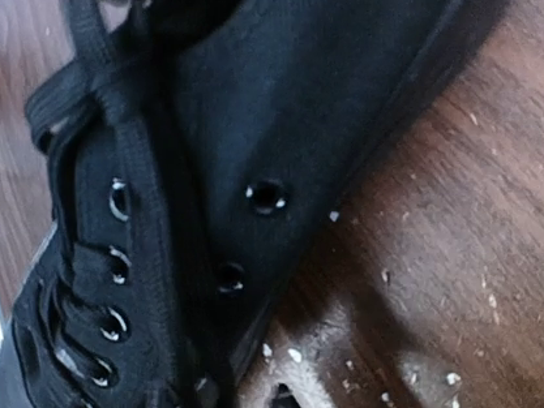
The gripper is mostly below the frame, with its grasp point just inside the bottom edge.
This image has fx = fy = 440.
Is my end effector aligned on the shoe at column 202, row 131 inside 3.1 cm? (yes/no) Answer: no
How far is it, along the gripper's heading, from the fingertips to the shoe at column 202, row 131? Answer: approx. 0.017 m
